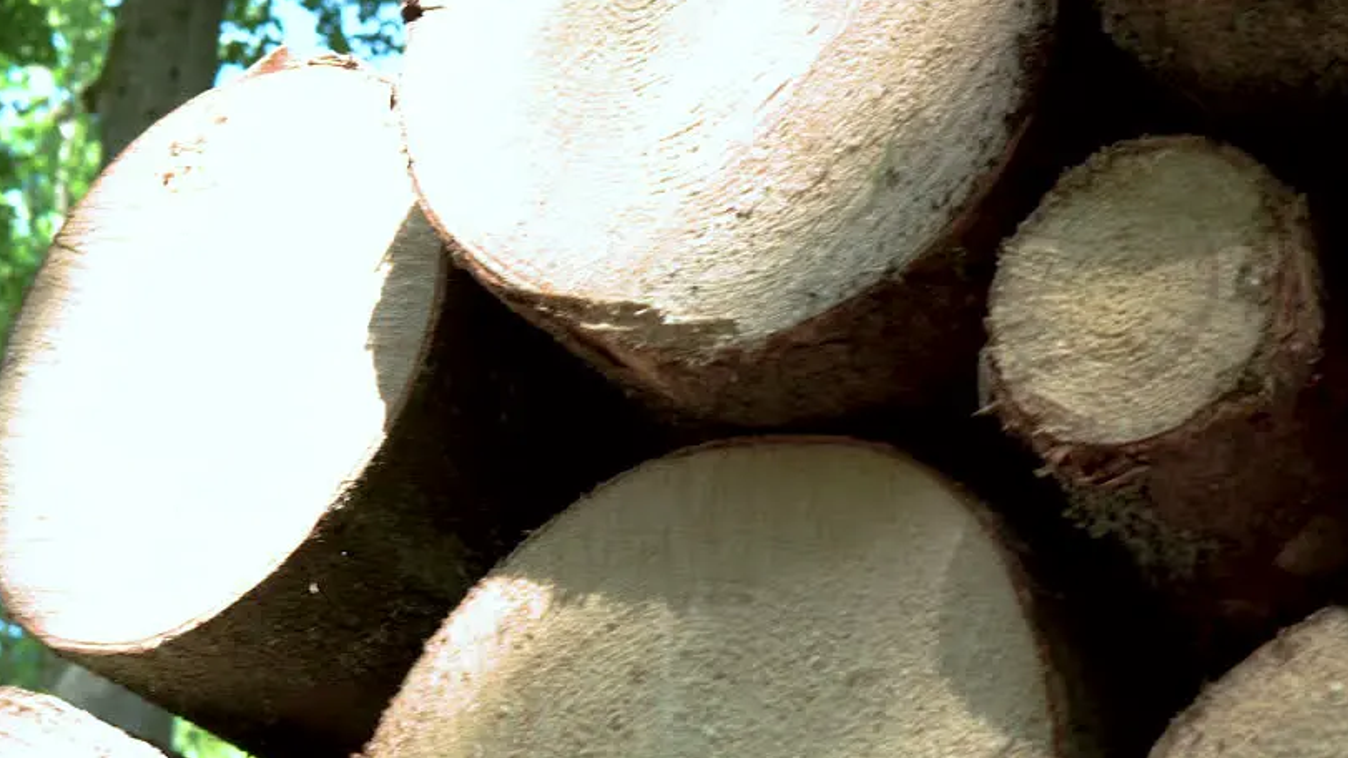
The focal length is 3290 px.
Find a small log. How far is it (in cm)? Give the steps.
Position in the image: (266, 419)
Opposite edges: (235, 740), (311, 62)
Size in the image = sqrt((311 - 235)**2 + (740 - 62)**2) = 682 px
True size ~ 34.0 cm
Distance from the camera = focal length * true size / size in the image = 3290 * 34.0 / 682 = 164.0 cm
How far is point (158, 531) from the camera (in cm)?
162.6
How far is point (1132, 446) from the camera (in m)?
1.342
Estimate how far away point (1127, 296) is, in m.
1.361
